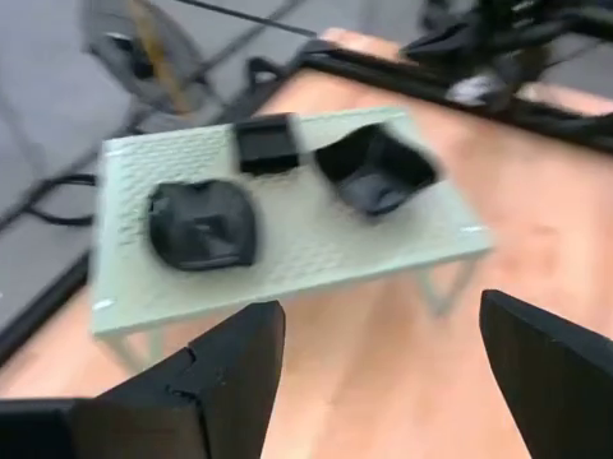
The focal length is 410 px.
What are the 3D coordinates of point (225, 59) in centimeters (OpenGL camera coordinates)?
(-45.5, 96.6, -239.1)

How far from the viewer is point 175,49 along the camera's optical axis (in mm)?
1698

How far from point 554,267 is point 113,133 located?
1.999m

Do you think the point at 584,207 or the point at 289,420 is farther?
the point at 584,207

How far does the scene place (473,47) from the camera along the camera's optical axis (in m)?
0.453

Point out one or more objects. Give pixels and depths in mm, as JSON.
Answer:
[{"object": "shelf", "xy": [310, 255], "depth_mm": 336}]

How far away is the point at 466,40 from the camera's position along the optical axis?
1.479 ft

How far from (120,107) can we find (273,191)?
2051mm

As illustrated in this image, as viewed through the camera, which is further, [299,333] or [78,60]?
[78,60]

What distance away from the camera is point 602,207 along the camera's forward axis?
0.569 meters

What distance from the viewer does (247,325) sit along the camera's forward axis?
0.087 metres

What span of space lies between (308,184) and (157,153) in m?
0.153

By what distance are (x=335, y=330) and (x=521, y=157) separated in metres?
0.429

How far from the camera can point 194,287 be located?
12.41 inches

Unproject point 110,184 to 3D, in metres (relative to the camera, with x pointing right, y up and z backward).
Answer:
(-0.175, 0.041, -0.386)

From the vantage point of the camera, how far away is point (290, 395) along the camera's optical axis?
1.317ft

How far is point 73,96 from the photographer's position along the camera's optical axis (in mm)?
2199

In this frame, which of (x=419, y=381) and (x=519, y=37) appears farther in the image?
(x=519, y=37)
